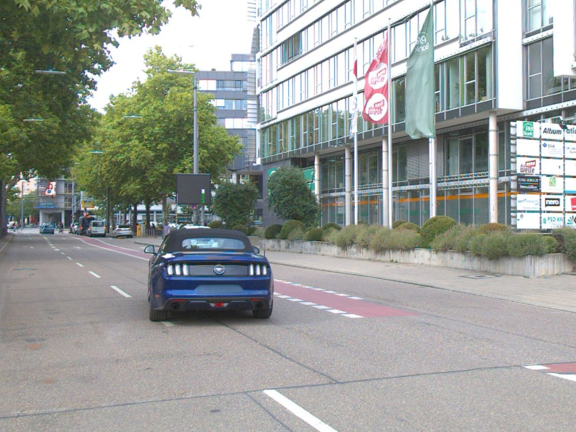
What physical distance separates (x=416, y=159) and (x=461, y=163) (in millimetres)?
4299

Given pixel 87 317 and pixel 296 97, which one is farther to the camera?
pixel 296 97

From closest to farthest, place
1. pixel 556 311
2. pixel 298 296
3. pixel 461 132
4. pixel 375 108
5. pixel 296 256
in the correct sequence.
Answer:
pixel 556 311 → pixel 298 296 → pixel 375 108 → pixel 296 256 → pixel 461 132

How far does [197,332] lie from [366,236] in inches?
728

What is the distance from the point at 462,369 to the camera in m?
7.34

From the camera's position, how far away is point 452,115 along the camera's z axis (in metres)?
36.6

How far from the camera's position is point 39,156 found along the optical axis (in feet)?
206

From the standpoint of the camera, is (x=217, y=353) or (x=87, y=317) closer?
(x=217, y=353)

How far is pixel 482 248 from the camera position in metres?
20.7

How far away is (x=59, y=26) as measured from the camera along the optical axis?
13.2 metres

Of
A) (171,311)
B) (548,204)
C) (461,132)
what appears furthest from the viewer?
(461,132)

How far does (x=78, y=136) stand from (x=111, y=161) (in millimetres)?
21548

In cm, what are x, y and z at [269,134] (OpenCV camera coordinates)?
(-165, -698, 6399)

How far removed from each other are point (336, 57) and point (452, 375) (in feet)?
148

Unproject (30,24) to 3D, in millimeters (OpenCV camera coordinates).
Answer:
(-5001, -3565, 14228)

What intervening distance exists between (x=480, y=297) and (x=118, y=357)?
931 centimetres

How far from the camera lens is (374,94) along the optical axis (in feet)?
97.4

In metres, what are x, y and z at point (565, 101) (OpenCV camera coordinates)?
(12.52, -4.93, 31.36)

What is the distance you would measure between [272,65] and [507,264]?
46222 mm

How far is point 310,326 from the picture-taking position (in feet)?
35.6

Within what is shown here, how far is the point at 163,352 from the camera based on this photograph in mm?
8689

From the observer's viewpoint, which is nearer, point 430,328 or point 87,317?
point 430,328

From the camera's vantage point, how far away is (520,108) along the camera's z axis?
33.9m
